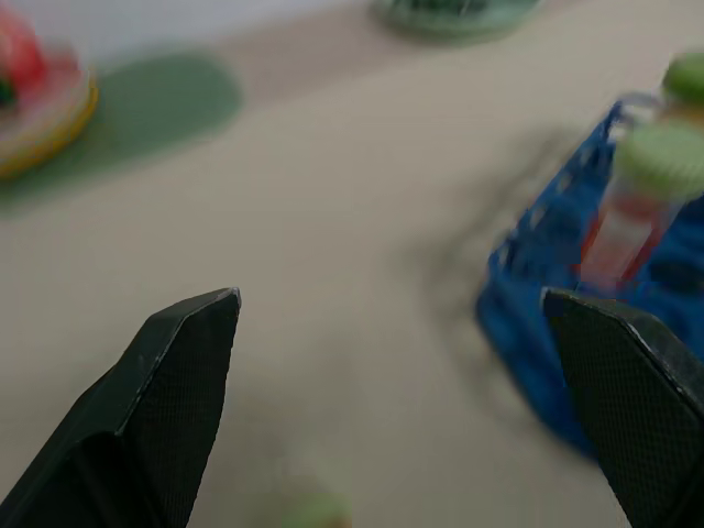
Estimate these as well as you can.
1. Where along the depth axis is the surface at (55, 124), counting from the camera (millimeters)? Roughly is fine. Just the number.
392
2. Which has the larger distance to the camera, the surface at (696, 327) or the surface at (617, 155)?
surface at (696, 327)
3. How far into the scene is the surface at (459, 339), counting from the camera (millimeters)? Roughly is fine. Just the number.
248
